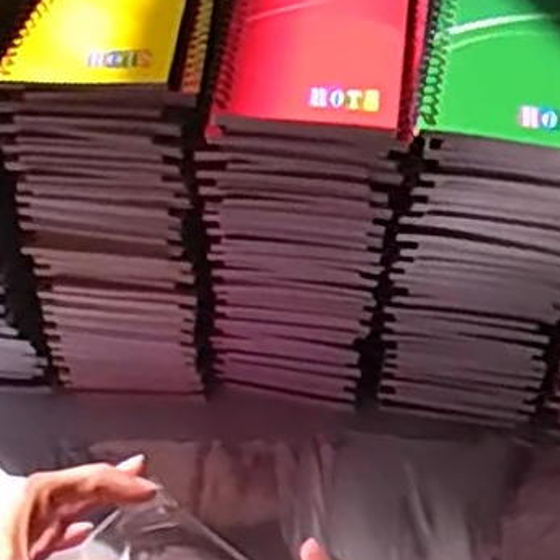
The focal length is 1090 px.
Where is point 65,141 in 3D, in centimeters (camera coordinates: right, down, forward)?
(-10.1, -6.5, 51.2)

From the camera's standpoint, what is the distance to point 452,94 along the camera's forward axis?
0.480 m

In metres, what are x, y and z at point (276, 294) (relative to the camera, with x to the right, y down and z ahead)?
(-0.002, 0.008, 0.583)

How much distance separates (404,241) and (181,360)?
16.3 cm

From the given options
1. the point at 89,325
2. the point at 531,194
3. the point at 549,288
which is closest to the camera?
the point at 531,194

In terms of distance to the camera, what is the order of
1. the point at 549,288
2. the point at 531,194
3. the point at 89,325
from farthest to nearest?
the point at 89,325
the point at 549,288
the point at 531,194

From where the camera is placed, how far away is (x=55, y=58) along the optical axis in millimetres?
501

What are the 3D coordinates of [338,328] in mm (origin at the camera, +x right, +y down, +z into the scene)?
(32, 27, 601)

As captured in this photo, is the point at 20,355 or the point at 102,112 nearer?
the point at 102,112

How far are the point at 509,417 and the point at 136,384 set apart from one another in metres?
0.219

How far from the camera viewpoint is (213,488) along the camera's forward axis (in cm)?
65.2

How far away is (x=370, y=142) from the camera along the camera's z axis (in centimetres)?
48.1

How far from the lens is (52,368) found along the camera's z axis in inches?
25.38

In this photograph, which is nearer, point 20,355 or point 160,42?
point 160,42

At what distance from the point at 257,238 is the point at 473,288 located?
4.44 inches

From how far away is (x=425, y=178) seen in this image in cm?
49.3

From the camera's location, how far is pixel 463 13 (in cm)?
51.5

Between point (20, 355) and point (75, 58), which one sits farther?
point (20, 355)

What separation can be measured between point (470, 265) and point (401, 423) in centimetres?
14.5

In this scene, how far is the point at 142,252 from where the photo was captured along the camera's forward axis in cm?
56.0

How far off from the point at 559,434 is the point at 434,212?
199 mm

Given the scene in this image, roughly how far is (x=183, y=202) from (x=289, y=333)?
0.387 ft

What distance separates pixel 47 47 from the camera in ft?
1.669
